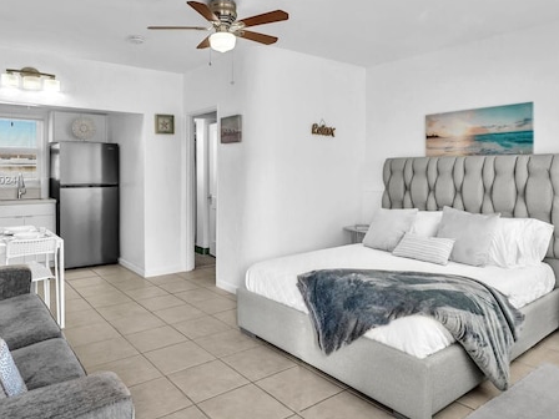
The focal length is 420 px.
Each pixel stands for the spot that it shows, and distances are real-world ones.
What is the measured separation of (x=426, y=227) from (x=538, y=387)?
152 cm

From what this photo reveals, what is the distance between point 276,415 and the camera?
2.45 m

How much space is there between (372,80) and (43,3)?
3.57m

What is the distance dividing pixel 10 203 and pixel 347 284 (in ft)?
15.1

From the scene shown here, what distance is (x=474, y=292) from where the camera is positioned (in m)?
2.76

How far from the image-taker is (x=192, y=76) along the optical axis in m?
5.15

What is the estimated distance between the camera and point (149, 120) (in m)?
5.14

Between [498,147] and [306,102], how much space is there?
1.92 meters

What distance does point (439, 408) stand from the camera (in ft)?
7.95

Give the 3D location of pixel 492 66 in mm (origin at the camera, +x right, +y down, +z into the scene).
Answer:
(1989, -1348, 4023)

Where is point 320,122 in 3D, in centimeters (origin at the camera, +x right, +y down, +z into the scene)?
(45, -98, 473)

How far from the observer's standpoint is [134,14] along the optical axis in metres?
3.24

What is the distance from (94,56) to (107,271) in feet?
9.19

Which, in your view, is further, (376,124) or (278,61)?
(376,124)

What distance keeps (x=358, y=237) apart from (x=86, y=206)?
364 centimetres

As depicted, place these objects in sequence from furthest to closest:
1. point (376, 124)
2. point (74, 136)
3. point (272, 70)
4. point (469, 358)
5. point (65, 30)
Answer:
point (74, 136) → point (376, 124) → point (272, 70) → point (65, 30) → point (469, 358)

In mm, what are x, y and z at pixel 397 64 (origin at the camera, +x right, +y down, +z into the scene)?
(1335, -1662, 4817)

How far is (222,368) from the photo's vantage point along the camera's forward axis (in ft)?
9.82

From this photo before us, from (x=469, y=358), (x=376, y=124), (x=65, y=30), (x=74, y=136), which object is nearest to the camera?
(x=469, y=358)

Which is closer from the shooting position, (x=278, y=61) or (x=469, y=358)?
(x=469, y=358)

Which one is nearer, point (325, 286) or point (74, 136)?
point (325, 286)

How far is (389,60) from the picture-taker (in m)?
4.81

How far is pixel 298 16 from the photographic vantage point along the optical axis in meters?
3.38
